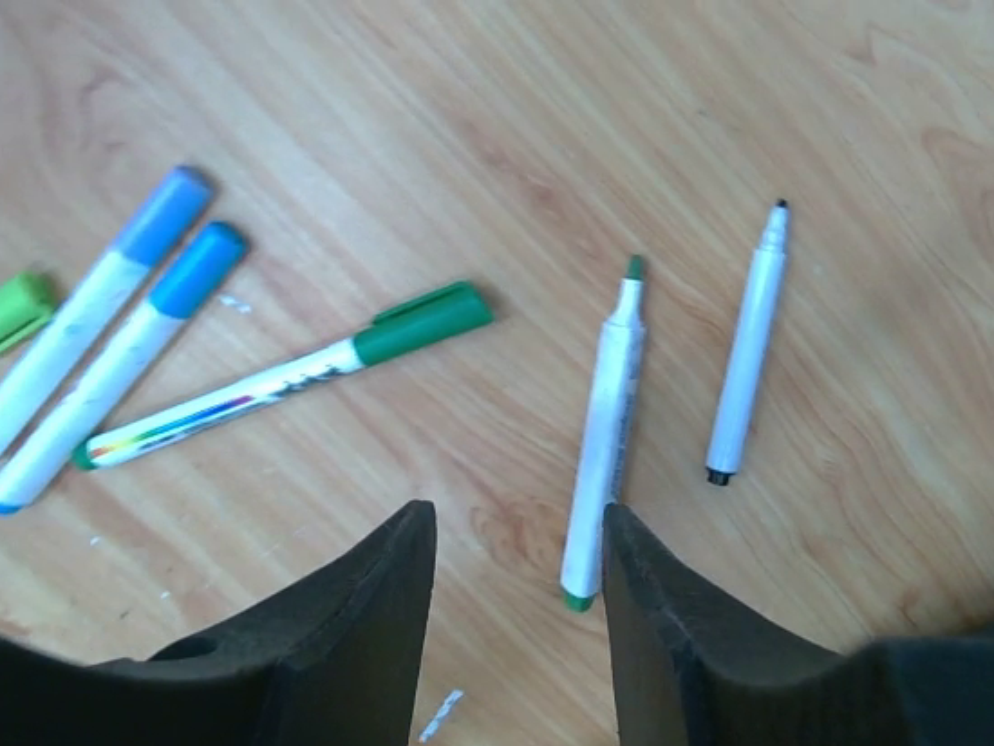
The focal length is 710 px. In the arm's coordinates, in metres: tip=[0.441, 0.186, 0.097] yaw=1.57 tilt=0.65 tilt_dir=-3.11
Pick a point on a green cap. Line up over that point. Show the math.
Green cap: at (450, 311)
Where the gripper would land: (532, 439)
Gap right in the picture ≈ -0.023 m
Gap up in the picture ≈ 0.041 m
Picture right, in the arm's axes = (cos(yaw), sin(yaw)) = (cos(1.57), sin(1.57)) = (0.001, 1.000)
Picture up, in the arm's axes = (-sin(yaw), cos(yaw)) = (-1.000, 0.001)
Move = gap right × picture right + gap up × picture up = -0.023 × (0.001, 1.000) + 0.041 × (-1.000, 0.001) = (-0.041, -0.023) m
Target = tip + move = (0.441, 0.186) + (-0.041, -0.023) = (0.400, 0.163) m
Distance to move = √((-0.041)² + (-0.023)²) = 0.047 m
Lined up before moving (within 0.02 m)? 0.047 ≥ 0.02, so no
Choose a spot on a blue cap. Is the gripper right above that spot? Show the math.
Blue cap: at (181, 197)
Where the gripper would land: (532, 439)
Gap right in the picture ≈ -0.100 m
Gap up in the picture ≈ 0.072 m
Picture right, in the arm's axes = (cos(yaw), sin(yaw)) = (cos(1.57), sin(1.57)) = (0.001, 1.000)
Picture up, in the arm's axes = (-sin(yaw), cos(yaw)) = (-1.000, 0.001)
Move = gap right × picture right + gap up × picture up = -0.100 × (0.001, 1.000) + 0.072 × (-1.000, 0.001) = (-0.072, -0.100) m
Target = tip + move = (0.441, 0.186) + (-0.072, -0.100) = (0.369, 0.086) m
Distance to move = √((-0.072)² + (-0.100)²) = 0.123 m
Lined up (within 0.02 m)? 0.123 ≥ 0.02, so no
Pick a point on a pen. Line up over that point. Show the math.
Pen: at (743, 369)
Where the gripper would land: (532, 439)
Gap right in the picture ≈ 0.063 m
Gap up in the picture ≈ 0.024 m
Picture right, in the arm's axes = (cos(yaw), sin(yaw)) = (cos(1.57), sin(1.57)) = (0.001, 1.000)
Picture up, in the arm's axes = (-sin(yaw), cos(yaw)) = (-1.000, 0.001)
Move = gap right × picture right + gap up × picture up = 0.063 × (0.001, 1.000) + 0.024 × (-1.000, 0.001) = (-0.024, 0.063) m
Target = tip + move = (0.441, 0.186) + (-0.024, 0.063) = (0.417, 0.249) m
Distance to move = √((-0.024)² + 0.063²) = 0.067 m
Lined up before moving (within 0.02 m)? 0.067 ≥ 0.02, so no
